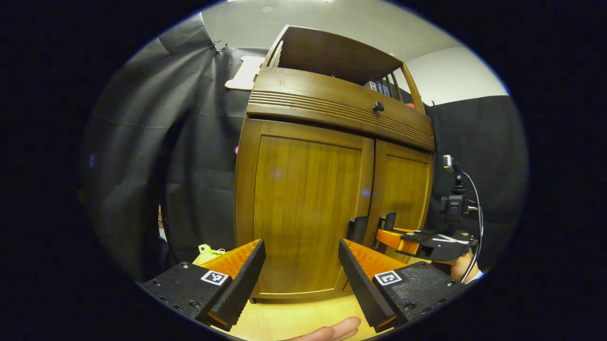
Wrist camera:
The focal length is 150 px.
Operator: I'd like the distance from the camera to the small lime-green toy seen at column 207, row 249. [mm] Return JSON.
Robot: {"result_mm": 318}
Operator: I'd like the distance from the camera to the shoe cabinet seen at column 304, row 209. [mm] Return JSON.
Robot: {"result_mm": 272}
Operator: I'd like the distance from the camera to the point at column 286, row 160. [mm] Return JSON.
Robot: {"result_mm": 265}
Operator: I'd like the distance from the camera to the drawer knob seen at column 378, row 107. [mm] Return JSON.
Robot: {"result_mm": 286}
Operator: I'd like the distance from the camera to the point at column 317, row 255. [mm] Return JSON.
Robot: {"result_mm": 278}
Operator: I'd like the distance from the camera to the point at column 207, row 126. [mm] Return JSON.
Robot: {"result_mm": 605}
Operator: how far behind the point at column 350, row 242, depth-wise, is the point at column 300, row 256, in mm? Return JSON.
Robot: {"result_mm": 137}
